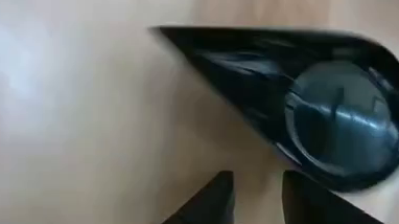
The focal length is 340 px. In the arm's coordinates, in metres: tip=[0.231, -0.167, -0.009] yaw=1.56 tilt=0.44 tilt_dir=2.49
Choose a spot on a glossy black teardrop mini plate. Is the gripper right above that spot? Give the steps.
Glossy black teardrop mini plate: pixel (321, 104)
Going straight down, the gripper lands at: (256, 186)
Offset right in the image ≈ 0.012 m
Offset up in the image ≈ 0.025 m
Image right, in the arm's axes = (cos(yaw), sin(yaw)) = (cos(1.56), sin(1.56)) = (0.011, 1.000)
Image up, in the arm's axes = (-sin(yaw), cos(yaw)) = (-1.000, 0.011)
Move = offset right * image right + offset up * image up = 0.012 * (0.011, 1.000) + 0.025 * (-1.000, 0.011) = (-0.025, 0.012) m
Goal = tip + move = (0.231, -0.167) + (-0.025, 0.012) = (0.206, -0.155) m
Distance to move = sqrt((-0.025)^2 + 0.012^2) = 0.028 m
Lined up (within 0.02 m)? 0.028 >= 0.02, so no
